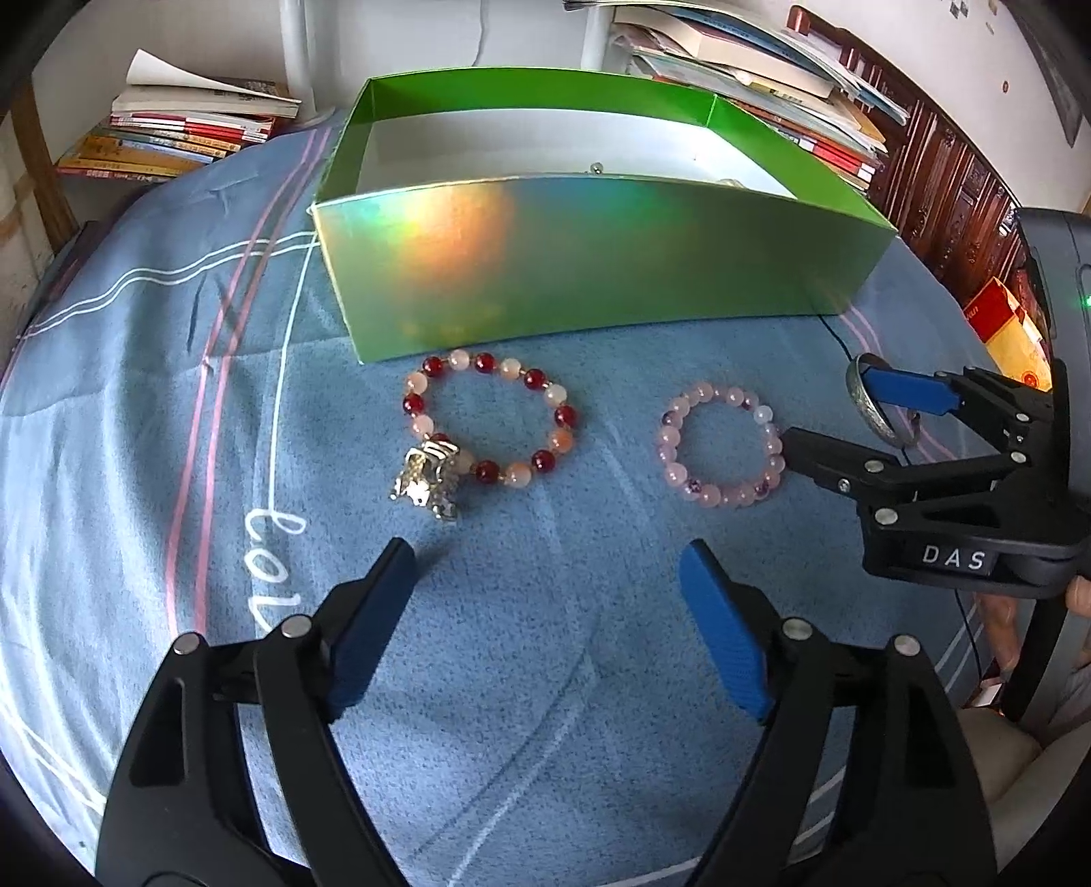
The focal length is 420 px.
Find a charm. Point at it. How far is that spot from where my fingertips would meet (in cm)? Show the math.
Where the fingertips would meet: at (544, 542), depth ≈ 13.1 cm
Charm: at (426, 478), depth ≈ 11.9 cm
Ahead = object depth − fingertip depth = 11.9 − 13.1 = -1.2 cm
Right of the fingertips ≈ -3.5 cm
Down from the fingertips ≈ -2.2 cm
Total distance = √(ahead² + right² + down²) = √((-1.2)² + (-3.5)² + (-2.2)²) = 4.3 cm
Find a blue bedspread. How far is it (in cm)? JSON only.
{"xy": [202, 451], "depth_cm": 12.7}
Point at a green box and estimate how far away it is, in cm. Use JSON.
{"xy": [486, 205], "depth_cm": 10.8}
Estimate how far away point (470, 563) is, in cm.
12.2
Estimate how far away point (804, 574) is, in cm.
12.7
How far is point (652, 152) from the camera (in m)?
0.285
